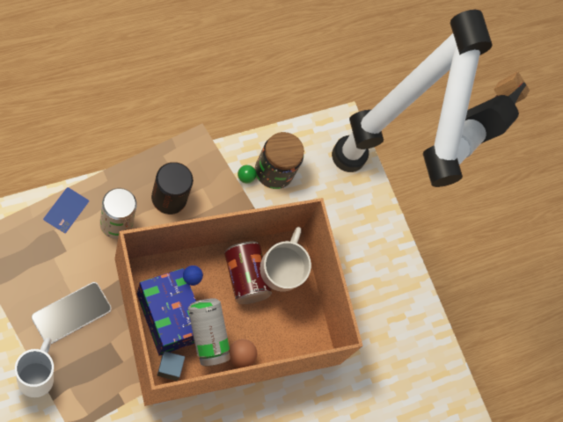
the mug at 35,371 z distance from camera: 6.4 feet.
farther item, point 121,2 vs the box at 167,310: Point 121,2.
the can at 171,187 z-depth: 6.7 feet.
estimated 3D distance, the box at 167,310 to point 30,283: 0.9 feet.
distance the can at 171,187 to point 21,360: 1.4 feet.
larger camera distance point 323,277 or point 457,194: Point 457,194.
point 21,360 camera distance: 6.2 feet.
